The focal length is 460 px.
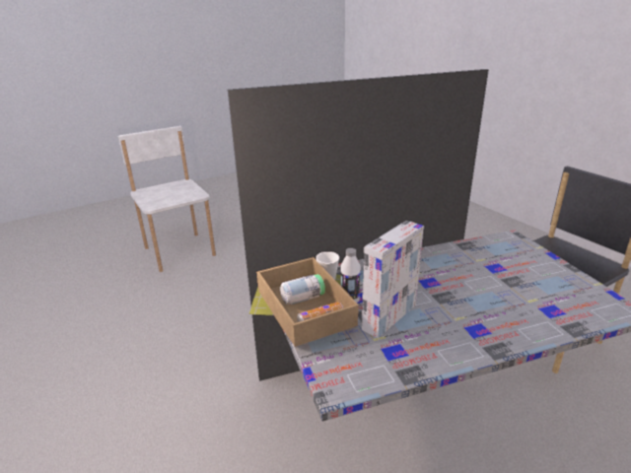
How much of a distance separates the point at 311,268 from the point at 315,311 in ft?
0.868

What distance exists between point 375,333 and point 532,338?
1.431 feet

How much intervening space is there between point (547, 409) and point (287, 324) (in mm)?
1421

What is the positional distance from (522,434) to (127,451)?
5.348 feet

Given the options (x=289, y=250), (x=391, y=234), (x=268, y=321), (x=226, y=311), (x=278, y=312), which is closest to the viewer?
(x=391, y=234)

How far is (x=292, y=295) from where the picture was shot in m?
1.389

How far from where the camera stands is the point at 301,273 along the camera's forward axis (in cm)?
154.1

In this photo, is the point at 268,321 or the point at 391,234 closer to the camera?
the point at 391,234

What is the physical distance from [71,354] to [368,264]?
6.341 ft

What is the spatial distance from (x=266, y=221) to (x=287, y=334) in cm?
64.5

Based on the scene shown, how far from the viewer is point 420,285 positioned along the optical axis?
151.5 cm

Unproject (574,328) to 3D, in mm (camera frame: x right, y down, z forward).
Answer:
(736, 262, 1305)

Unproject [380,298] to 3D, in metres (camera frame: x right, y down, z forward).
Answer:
(0.172, 0.164, 1.222)

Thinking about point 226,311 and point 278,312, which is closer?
point 278,312

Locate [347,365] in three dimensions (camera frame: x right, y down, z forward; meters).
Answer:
(0.084, 0.336, 1.197)

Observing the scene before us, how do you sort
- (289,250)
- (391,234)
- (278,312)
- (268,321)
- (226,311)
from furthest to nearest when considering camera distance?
(226,311) > (268,321) > (289,250) > (278,312) > (391,234)

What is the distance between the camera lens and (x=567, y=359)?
2.288m

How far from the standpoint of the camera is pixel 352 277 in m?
1.387

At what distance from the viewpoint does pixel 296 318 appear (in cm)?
136.8

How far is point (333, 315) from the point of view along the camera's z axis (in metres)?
1.277

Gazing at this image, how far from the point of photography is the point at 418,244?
1.303 m

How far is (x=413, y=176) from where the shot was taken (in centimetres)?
196.8

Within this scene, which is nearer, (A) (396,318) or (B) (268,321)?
(A) (396,318)
